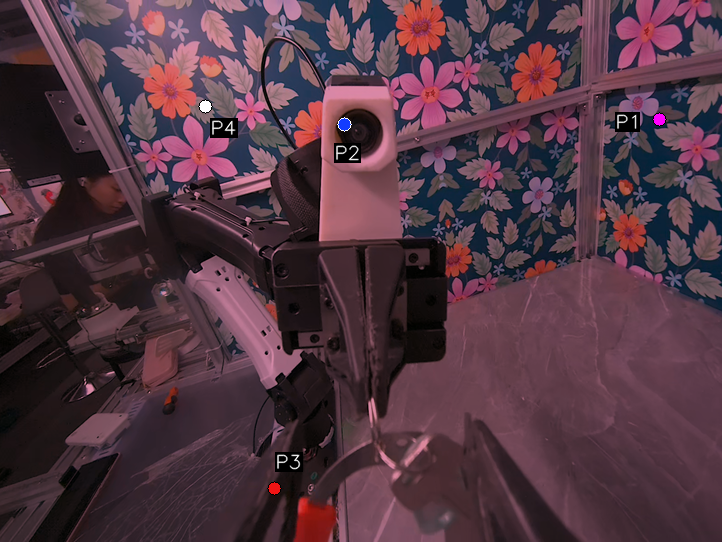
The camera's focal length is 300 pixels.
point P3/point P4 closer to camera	Point P3.
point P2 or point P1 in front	Point P2.
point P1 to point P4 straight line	905 mm.
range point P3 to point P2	131 mm.
